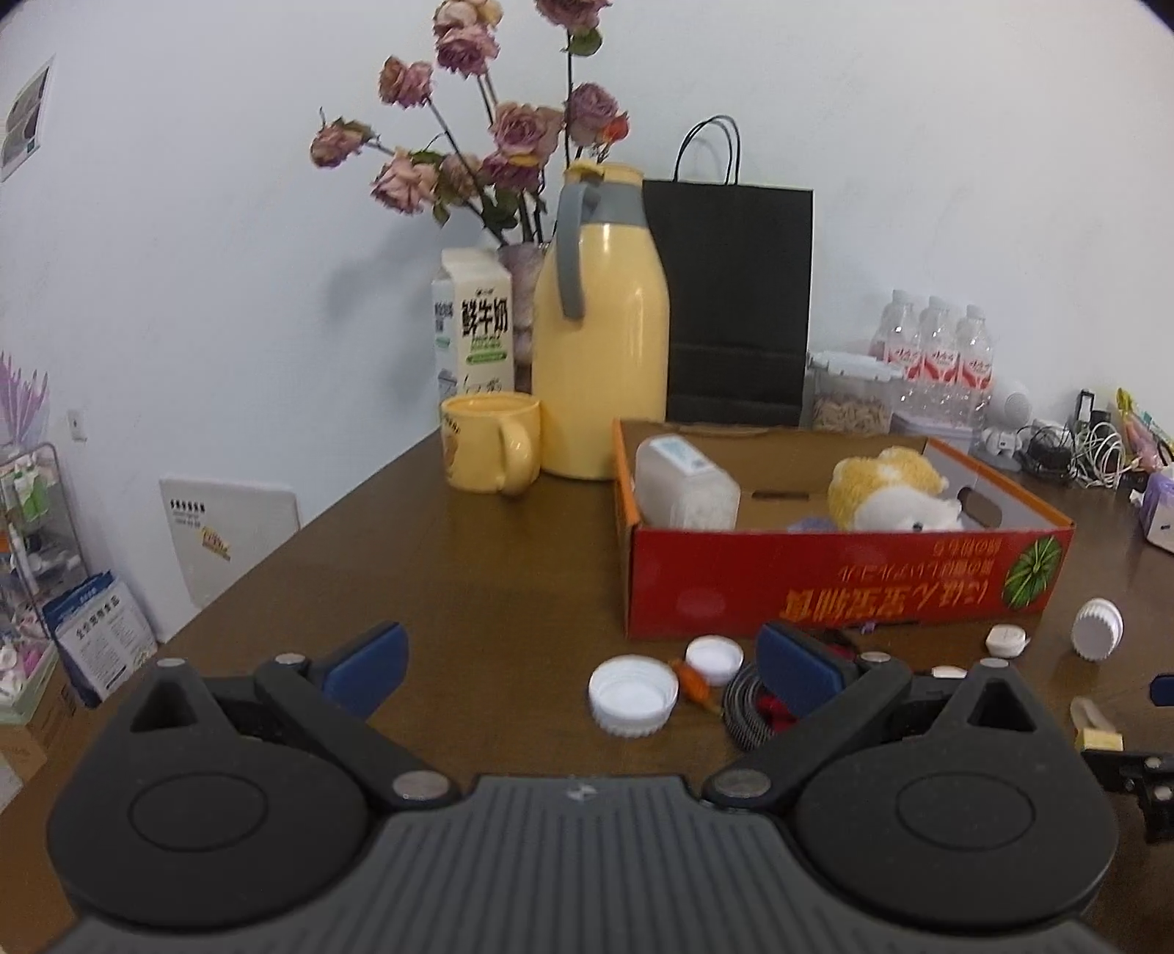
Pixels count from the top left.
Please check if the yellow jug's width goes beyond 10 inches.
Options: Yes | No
No
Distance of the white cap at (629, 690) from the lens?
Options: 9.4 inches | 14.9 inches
9.4 inches
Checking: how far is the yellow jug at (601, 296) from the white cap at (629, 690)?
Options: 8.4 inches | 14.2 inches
14.2 inches
